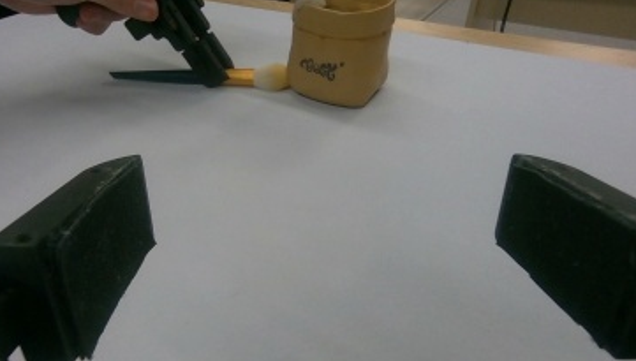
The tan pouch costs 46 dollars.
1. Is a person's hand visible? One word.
Yes
2. What distance separates the white worktop at [347, 217] from the camera, in centimetres? Spell it out.
twenty-two centimetres
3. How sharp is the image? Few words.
Slightly soft and grainy.
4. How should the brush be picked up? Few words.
By its handle, avoiding the bristles.
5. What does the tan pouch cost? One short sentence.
The tan pouch costs 46 dollars.
6. Going by depth from the camera, is the brush at [189, 76] the nearer one relative to the tan pouch at [340, 46]? Reply YES or NO.
NO
7. How far back is point [16, 43] relative to point [279, 330], as seen by the camera, in centimetres? Spell it out.
twenty-seven centimetres
8. Taking depth into account, what's the distance between the brush at [189, 76] and the tan pouch at [340, 46], in centimetres? Spell it out.
fifteen centimetres
